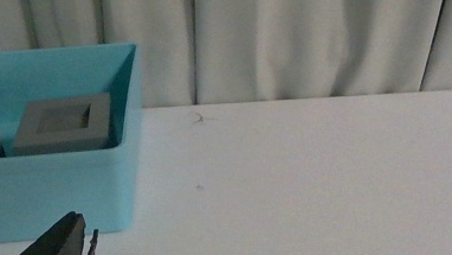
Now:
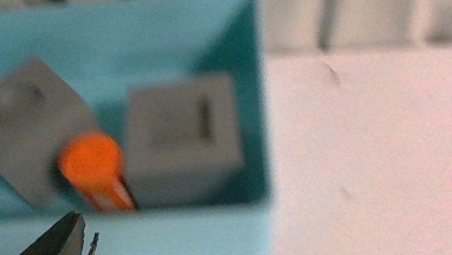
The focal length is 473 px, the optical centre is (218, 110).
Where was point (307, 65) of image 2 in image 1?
[179, 111]
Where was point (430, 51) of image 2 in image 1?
[275, 102]
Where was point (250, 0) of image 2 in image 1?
[131, 50]
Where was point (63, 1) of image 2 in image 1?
out of view
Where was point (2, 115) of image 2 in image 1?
out of view
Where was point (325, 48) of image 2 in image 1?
[198, 103]
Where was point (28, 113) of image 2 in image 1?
out of view
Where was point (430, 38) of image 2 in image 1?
[275, 94]
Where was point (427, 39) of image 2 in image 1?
[273, 95]
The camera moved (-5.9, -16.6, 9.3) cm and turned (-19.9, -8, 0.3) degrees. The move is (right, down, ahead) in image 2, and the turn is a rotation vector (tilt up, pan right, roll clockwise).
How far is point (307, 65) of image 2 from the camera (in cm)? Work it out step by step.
Same point in image 1: (179, 111)
Lens distortion: small
Without the rotation = (179, 111) rotated by (19.9, 8, -0.3) degrees = (245, -60)
Shift in y = -60 − 65 = -125 px
Pixels from centre = -60 − 110 = -170 px
Depth = (focal length × move down − pixels from centre × move ahead) ÷ shift = (473 × (-16.6) − (-170) × 9.3) ÷ (-125) = (-7851.8 − (-1581)) ÷ (-125) = -6270.8 ÷ (-125) = 50.2 cm
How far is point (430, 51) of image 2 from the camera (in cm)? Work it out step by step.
Same point in image 1: (275, 102)
Lens distortion: small
Without the rotation = (275, 102) rotated by (19.9, 8, -0.3) degrees = (350, -74)
Shift in y = -74 − 51 = -125 px
Pixels from centre = -74 − 110 = -184 px
Depth = (focal length × move down − pixels from centre × move ahead) ÷ shift = (473 × (-16.6) − (-184) × 9.3) ÷ (-125) = (-7851.8 − (-1711.2)) ÷ (-125) = -6140.6 ÷ (-125) = 49.1 cm
